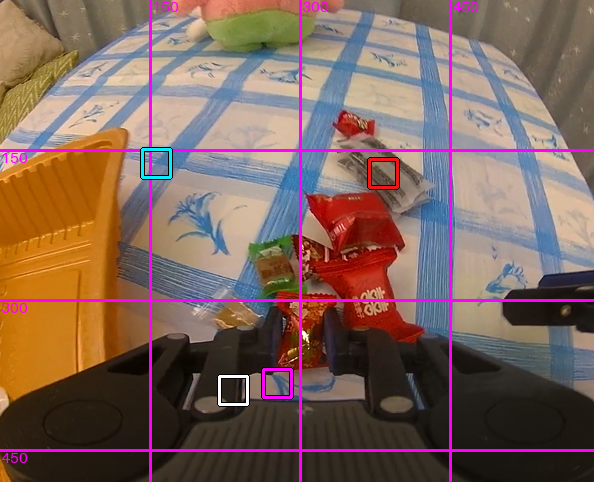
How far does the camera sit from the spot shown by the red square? 229 mm
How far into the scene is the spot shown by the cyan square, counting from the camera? 266 mm
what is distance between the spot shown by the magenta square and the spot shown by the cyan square 217 mm
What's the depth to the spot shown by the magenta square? 166 mm
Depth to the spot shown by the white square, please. 65 mm
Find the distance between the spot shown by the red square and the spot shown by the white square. 201 mm
